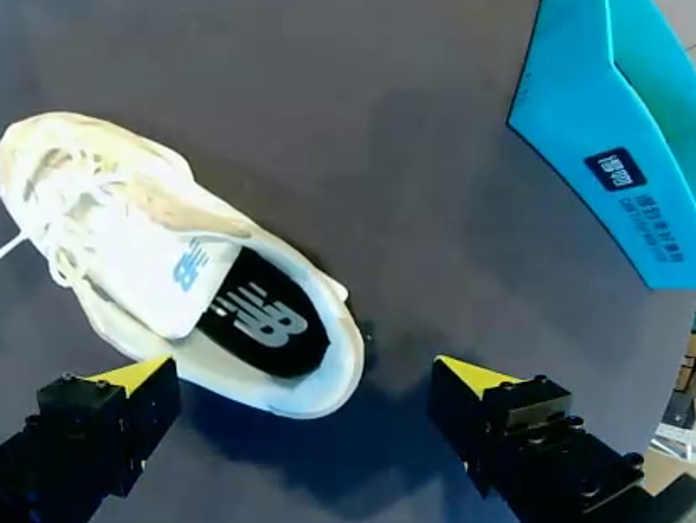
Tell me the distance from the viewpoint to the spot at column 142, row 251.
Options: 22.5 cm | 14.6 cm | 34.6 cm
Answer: 14.6 cm
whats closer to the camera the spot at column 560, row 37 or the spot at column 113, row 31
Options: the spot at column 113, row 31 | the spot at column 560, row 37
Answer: the spot at column 113, row 31
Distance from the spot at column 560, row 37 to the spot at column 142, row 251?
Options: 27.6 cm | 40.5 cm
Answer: 40.5 cm
